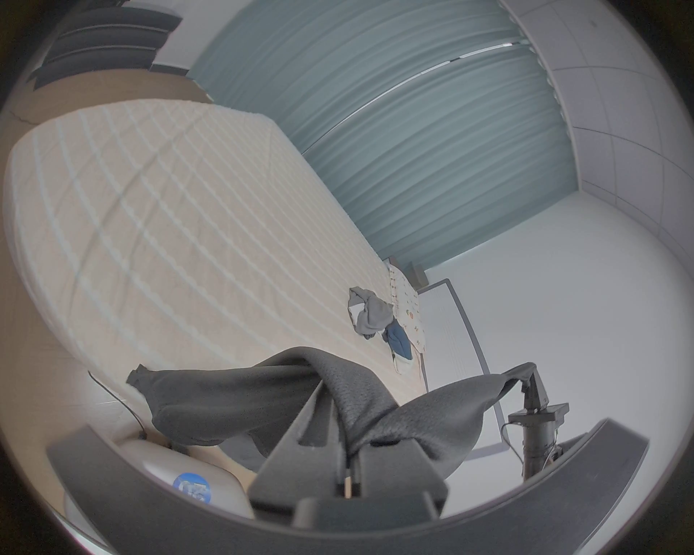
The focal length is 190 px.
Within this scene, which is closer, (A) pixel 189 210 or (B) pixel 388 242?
(A) pixel 189 210

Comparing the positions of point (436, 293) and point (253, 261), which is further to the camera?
point (436, 293)

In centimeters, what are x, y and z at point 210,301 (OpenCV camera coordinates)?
(-27.0, 4.9, 32.2)

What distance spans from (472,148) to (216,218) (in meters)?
1.898

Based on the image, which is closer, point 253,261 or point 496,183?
point 253,261

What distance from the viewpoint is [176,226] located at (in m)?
0.305

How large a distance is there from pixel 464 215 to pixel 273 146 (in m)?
1.722

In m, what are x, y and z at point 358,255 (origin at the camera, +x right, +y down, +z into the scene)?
(0.077, -0.137, 1.176)

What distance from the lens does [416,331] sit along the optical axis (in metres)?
1.254

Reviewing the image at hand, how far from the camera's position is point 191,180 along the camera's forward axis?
1.213 ft

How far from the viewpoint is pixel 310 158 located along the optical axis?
143.1 cm

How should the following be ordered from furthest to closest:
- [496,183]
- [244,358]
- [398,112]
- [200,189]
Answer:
[496,183] → [398,112] → [200,189] → [244,358]

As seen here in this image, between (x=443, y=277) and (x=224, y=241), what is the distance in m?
1.900

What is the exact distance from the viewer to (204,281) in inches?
12.91

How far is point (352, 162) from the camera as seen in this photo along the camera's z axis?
1.429 m

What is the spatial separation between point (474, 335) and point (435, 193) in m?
1.237

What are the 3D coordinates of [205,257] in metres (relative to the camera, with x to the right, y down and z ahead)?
(-0.304, -0.042, 0.347)

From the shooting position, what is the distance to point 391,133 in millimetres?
1256

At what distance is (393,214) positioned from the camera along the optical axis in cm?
167.6

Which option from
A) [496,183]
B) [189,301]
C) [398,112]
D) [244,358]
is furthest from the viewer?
[496,183]

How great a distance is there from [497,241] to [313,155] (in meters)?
1.988

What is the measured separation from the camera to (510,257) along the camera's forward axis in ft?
4.533

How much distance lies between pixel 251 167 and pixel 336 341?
726 millimetres
